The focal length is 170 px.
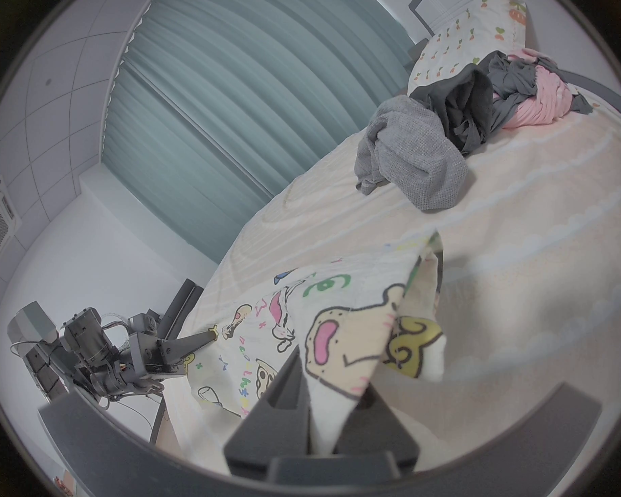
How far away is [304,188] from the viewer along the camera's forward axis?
0.800m

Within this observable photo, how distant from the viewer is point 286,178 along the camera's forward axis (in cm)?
151.5

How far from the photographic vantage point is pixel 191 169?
153.0 cm

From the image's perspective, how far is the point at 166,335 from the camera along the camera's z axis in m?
1.675

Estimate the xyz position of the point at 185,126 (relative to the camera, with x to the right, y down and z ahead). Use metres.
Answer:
(-1.176, -1.137, 1.222)

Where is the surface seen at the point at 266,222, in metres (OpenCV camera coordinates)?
(-0.224, -0.132, 0.880)

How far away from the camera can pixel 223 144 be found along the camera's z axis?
1.349 metres

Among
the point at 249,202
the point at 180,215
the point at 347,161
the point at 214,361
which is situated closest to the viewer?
the point at 214,361

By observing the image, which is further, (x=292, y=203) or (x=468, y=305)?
(x=292, y=203)

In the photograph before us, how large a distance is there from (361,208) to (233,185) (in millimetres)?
1649

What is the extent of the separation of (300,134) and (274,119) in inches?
9.30

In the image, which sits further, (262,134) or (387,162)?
(262,134)

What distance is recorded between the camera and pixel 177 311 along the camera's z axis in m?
1.910

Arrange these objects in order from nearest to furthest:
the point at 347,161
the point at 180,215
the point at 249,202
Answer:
the point at 347,161 < the point at 249,202 < the point at 180,215

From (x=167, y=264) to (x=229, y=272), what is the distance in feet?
6.803

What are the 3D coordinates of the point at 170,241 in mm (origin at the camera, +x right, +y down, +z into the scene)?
(-2062, -113, 2166)

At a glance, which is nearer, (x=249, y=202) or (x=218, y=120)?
(x=218, y=120)

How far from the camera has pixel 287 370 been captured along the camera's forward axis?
0.062 meters

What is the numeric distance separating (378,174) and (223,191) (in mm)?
1774

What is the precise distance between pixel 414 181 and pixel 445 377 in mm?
198

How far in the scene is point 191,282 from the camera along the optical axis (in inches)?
86.86

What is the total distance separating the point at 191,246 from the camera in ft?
7.793

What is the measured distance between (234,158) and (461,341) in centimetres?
180.3
